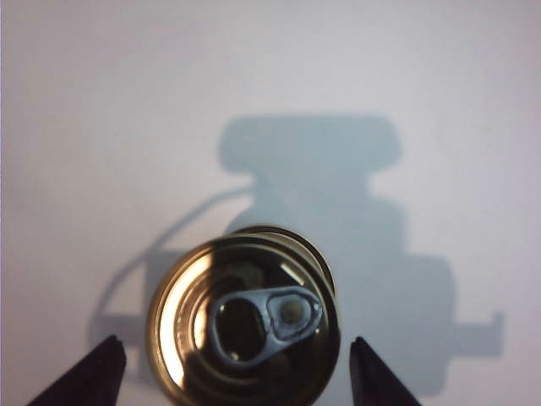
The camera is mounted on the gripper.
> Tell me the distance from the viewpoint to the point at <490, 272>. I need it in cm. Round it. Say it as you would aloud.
Seventeen centimetres.
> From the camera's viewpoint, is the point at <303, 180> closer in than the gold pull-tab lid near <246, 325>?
No.
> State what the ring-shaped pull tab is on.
The pull tab is on the lid of a metal can.
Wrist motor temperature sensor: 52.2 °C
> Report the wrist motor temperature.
52.2 °C
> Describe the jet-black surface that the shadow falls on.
The surface is not black; it is a pale, whitish grey.
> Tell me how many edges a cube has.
12 edges
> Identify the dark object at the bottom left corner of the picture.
It is one of the gripper's dark fingers.
